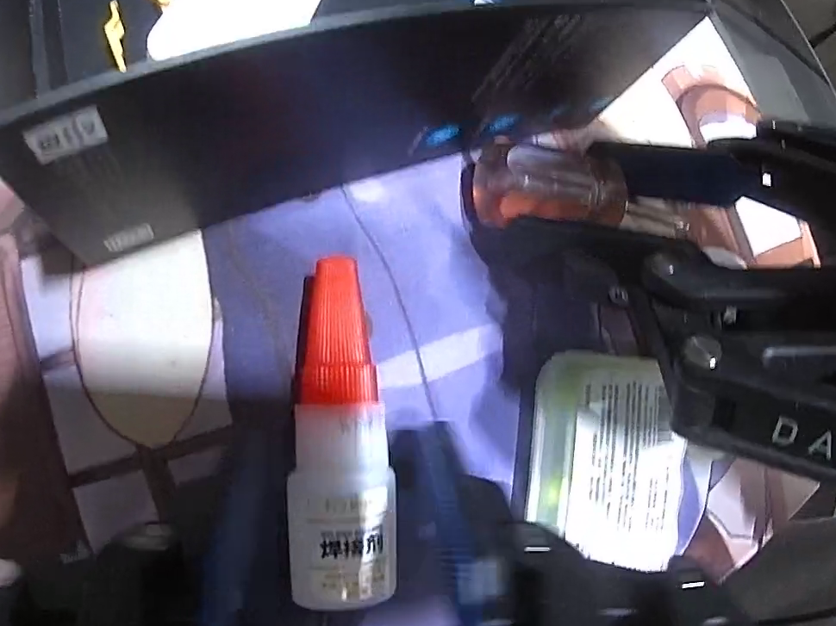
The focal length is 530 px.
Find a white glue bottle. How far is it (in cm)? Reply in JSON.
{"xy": [341, 468], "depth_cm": 11.3}
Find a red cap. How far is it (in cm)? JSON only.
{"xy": [337, 331], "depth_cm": 12.5}
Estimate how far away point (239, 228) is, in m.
0.141
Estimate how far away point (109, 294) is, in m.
0.131
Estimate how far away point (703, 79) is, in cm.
19.7
